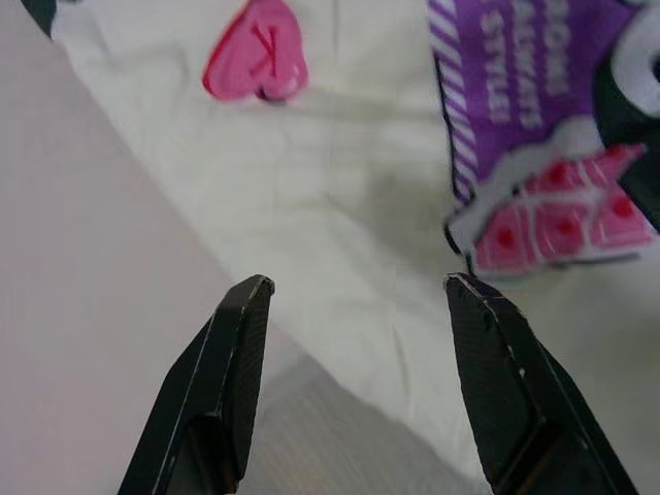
<question>dist the surface at (592, 447) to the surface at (485, 353)? Answer in a sentence.</question>
<answer>I get 1.0 in.</answer>
<question>dist the surface at (499, 345) to the surface at (471, 419)? Answer in a sentence.</question>
<answer>I get 0.9 in.</answer>
<question>dist the surface at (204, 403) to the surface at (520, 474)? Answer in a sentence.</question>
<answer>I get 2.2 in.</answer>
